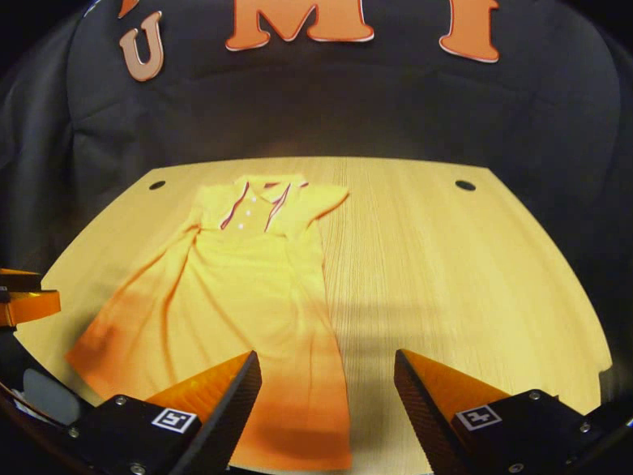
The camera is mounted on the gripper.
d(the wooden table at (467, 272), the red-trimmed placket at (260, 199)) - 39.7 centimeters.
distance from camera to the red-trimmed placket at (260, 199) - 50.5 centimeters.
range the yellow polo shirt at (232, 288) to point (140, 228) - 31.8 centimeters.
